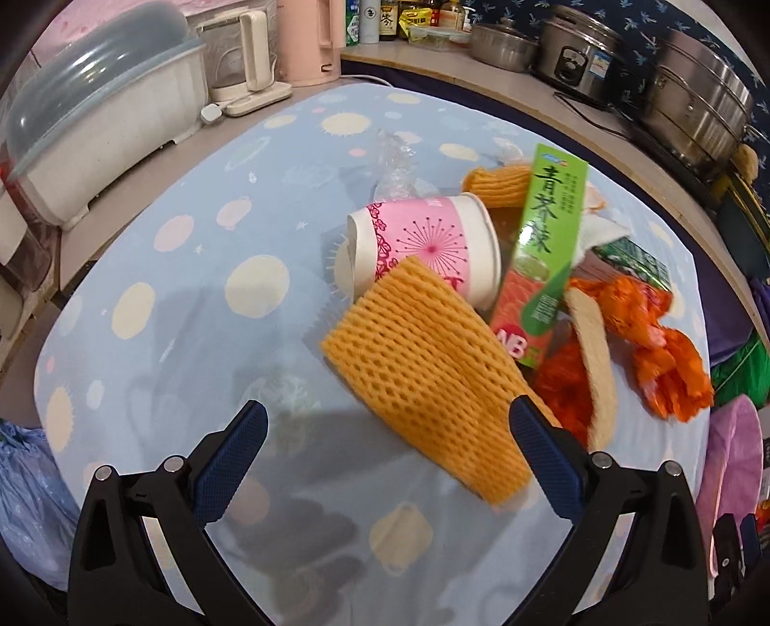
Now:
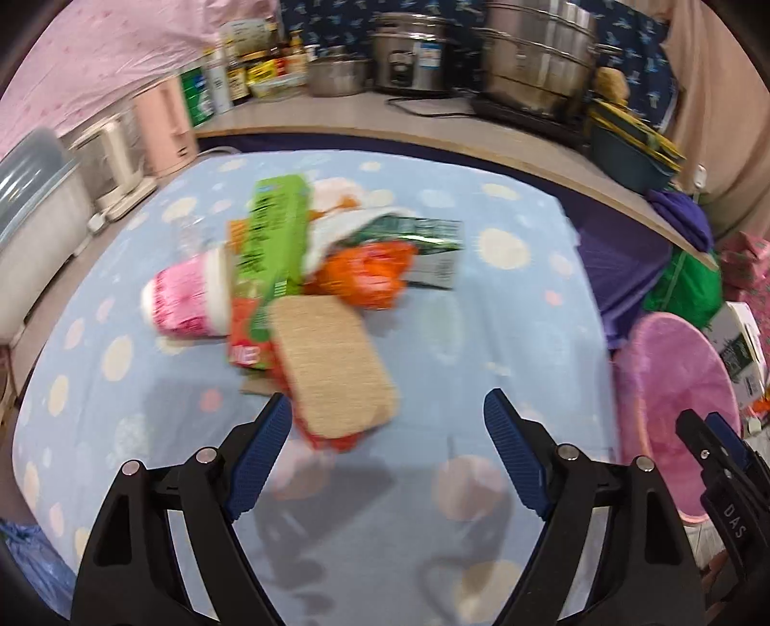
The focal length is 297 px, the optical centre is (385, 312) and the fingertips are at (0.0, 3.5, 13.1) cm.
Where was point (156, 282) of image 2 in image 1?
[373, 215]
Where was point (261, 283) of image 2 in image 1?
[545, 266]
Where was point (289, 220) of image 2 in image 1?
[580, 209]
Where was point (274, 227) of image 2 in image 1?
[562, 207]
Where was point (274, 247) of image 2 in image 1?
[564, 232]
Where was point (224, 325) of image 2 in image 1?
[480, 297]
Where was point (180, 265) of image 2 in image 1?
[410, 202]
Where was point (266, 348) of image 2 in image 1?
[536, 344]
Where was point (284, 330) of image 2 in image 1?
[586, 335]
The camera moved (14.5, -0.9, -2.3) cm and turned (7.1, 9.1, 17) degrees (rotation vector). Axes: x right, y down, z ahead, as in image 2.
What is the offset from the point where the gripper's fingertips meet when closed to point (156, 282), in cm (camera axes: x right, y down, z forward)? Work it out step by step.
Match in image 1: (373, 215)
Lens distortion: too large to triangulate
Depth ≈ 19.4 cm
Right of the camera ≈ -19.3 cm
Down from the camera ≈ -2.5 cm
From the fingertips = (right, down, depth) − fingertips = (-19.3, -2.5, 19.4) − (0.0, 3.5, 13.1) = (-19.3, -6.0, 6.3) cm
Between the fingers? no
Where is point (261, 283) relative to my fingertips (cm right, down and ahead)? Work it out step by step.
Match in image 1: (545, 266)
Lens distortion: too large to triangulate
Depth ≈ 19.2 cm
Right of the camera ≈ -8.6 cm
Down from the camera ≈ -2.0 cm
From the fingertips = (right, down, depth) − fingertips = (-8.6, -2.0, 19.2) − (0.0, 3.5, 13.1) = (-8.6, -5.5, 6.1) cm
Between the fingers? no
